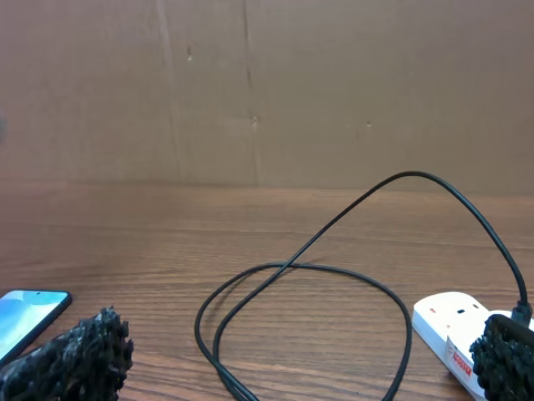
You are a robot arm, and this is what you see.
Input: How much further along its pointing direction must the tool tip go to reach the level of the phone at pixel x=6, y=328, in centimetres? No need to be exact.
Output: 18 cm forward.
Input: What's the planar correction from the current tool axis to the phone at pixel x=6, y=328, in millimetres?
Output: It's 289 mm left and 182 mm down in the gripper's frame.
